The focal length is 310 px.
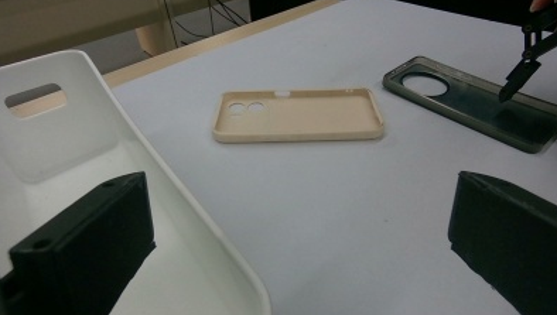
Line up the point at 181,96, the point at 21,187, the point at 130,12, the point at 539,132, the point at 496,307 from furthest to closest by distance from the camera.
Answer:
the point at 130,12 > the point at 181,96 > the point at 539,132 > the point at 21,187 > the point at 496,307

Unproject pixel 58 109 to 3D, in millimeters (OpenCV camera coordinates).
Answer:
(-189, -41, 260)

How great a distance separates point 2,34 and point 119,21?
46.3cm

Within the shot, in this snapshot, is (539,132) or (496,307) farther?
(539,132)

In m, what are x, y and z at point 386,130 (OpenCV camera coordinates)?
(0.108, -0.027, 0.307)

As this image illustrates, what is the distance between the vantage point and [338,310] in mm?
180

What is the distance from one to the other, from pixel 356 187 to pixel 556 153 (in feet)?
0.614

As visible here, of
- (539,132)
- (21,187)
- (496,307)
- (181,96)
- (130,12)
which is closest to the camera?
(496,307)

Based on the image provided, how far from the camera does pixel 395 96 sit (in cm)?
35.2

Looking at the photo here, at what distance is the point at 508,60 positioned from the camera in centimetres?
40.0

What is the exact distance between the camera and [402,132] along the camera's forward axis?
30.4 cm

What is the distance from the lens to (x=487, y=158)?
0.273 meters

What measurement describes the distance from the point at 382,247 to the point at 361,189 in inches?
2.11

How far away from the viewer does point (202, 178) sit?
26.4 cm

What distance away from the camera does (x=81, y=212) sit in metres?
0.066

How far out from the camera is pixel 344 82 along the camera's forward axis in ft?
1.245

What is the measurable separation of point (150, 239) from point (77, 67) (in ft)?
0.755

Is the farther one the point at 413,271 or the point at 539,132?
the point at 539,132

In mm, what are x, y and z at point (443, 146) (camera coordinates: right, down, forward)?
(153, -11, 286)

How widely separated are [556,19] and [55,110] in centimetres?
43.2

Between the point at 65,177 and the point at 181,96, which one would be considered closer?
the point at 65,177

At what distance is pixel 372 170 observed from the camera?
0.266 meters

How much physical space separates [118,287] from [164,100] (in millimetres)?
320
